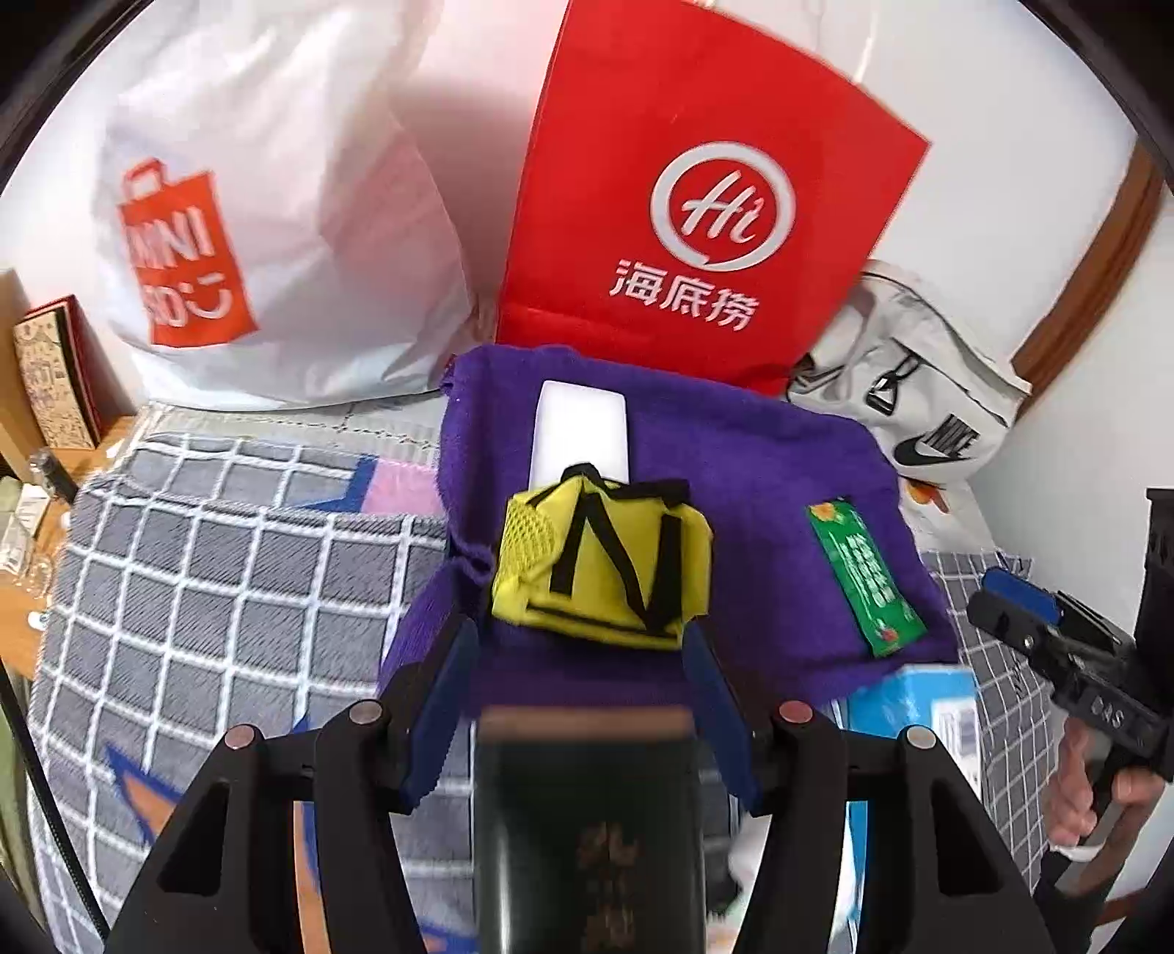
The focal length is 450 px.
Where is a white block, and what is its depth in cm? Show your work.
Location: (580, 434)
Edges: (534, 435), (627, 435)
Apparent span = 627 - 534 = 93 px
Physical span ≈ 5.3 cm
Depth = focal length · physical span / apparent span = 450 · 5.3 / 93 = 25.6 cm
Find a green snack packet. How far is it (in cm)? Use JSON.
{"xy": [863, 577], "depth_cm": 28.2}
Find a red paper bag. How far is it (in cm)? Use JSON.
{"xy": [698, 213], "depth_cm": 21.0}
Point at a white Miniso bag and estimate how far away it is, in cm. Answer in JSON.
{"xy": [257, 221], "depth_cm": 11.5}
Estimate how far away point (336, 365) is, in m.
0.212
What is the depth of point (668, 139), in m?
0.173
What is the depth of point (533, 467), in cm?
23.1
